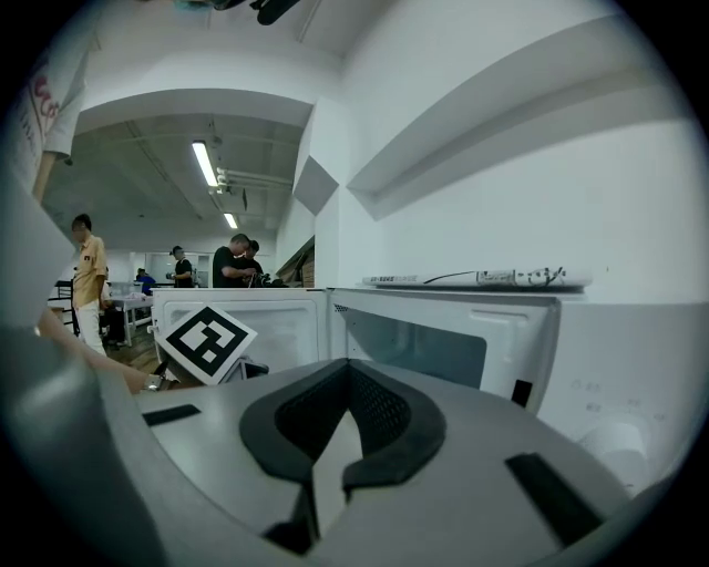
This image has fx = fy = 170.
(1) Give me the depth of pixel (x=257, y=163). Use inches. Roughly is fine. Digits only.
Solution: 98
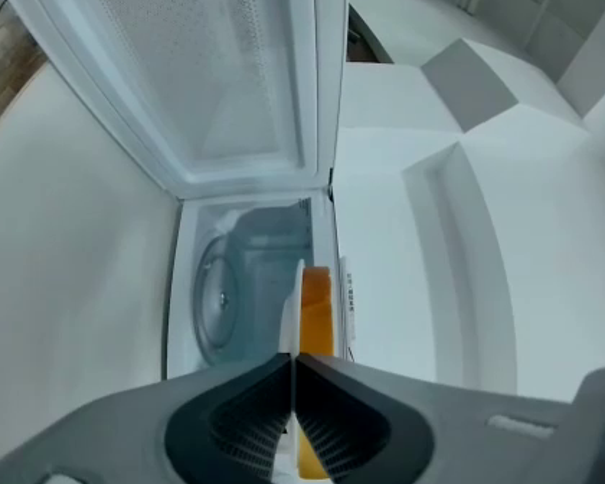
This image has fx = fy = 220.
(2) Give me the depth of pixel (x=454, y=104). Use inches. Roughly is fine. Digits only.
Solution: 24
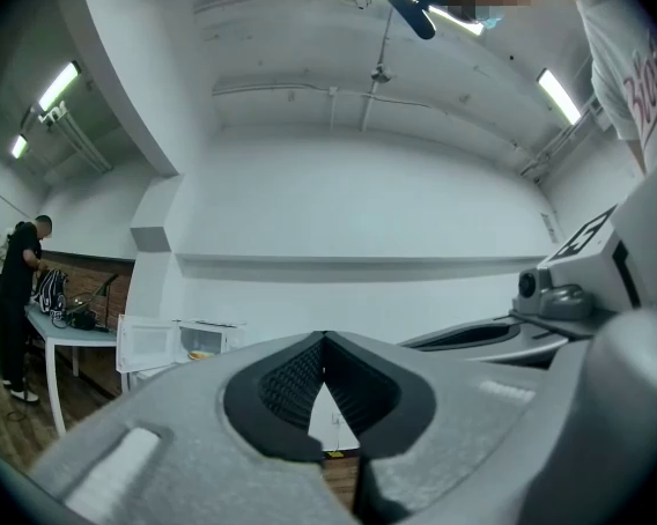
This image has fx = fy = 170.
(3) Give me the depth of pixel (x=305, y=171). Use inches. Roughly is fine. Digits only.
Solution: 57
